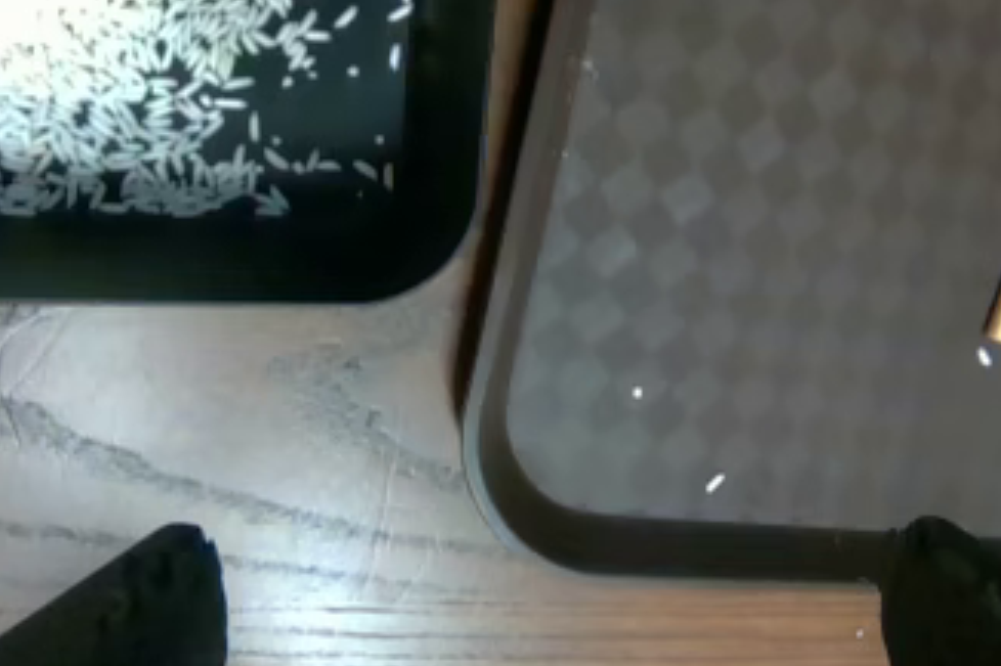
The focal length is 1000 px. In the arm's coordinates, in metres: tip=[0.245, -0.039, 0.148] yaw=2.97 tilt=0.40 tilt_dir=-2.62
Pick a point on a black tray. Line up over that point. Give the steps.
Black tray: at (357, 247)
Where the gripper would land: (359, 270)
Gap right in the picture ≈ 0.003 m
Gap up in the picture ≈ 0.001 m
Picture right, in the arm's axes = (cos(yaw), sin(yaw)) = (cos(2.97), sin(2.97)) = (-0.985, 0.171)
Picture up, in the arm's axes = (-sin(yaw), cos(yaw)) = (-0.171, -0.985)
Move = gap right × picture right + gap up × picture up = 0.003 × (-0.985, 0.171) + 0.001 × (-0.171, -0.985) = (-0.003, 0.000) m
New position = tip + move = (0.245, -0.039) + (-0.003, 0.000) = (0.242, -0.039) m
Length of the move = √((-0.003)² + 0.000²) = 0.003 m
Lined up before the move (within 0.02 m)? 0.003 < 0.02, so yes
